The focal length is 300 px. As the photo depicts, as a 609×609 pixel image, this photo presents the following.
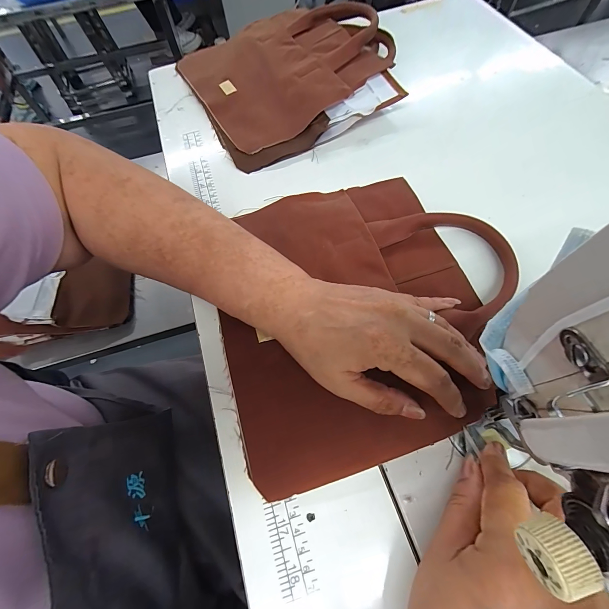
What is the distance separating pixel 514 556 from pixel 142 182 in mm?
313

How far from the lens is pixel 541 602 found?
12.4 centimetres

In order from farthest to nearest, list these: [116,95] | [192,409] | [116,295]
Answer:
[116,95], [116,295], [192,409]

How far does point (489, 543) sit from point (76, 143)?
14.29 inches

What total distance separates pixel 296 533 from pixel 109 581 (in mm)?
109

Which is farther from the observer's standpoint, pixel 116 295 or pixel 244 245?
pixel 116 295

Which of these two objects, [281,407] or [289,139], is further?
[289,139]

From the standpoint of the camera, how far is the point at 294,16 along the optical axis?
0.442m

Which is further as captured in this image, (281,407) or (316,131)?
(316,131)

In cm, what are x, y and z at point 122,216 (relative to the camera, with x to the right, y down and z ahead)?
(-13.4, -6.5, 22.4)

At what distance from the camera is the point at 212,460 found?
0.320m

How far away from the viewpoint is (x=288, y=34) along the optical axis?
1.421 feet

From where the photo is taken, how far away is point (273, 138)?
0.365 meters

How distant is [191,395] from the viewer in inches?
13.34

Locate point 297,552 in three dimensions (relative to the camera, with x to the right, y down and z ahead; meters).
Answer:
(-0.005, 0.160, 0.195)

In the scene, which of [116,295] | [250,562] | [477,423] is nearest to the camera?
[250,562]

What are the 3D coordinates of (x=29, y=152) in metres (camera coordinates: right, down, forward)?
(-0.190, -0.105, 0.211)

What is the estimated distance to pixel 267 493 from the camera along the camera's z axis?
209mm

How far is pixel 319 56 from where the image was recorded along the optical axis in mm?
398

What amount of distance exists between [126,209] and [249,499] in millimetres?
226

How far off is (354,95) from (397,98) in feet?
0.167

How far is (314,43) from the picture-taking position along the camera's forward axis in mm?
429

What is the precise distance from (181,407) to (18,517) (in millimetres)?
175
